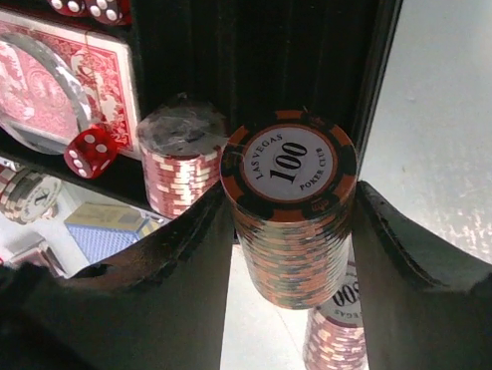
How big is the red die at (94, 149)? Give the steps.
Physical size ≈ 2.4 cm
Endpoints: (73, 171), (109, 135)
Apparent size = √((109 − 73)² + (171 − 135)²) = 51 px
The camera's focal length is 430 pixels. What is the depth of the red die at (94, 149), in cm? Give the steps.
Depth = focal length × physical size ÷ apparent size = 430 × 2.4 ÷ 51 = 20.2 cm
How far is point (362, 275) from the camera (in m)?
0.12
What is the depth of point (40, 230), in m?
0.35
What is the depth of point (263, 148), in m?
0.13
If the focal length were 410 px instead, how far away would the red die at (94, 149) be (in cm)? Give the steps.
Depth = focal length × physical size ÷ apparent size = 410 × 2.4 ÷ 51 = 19.3 cm
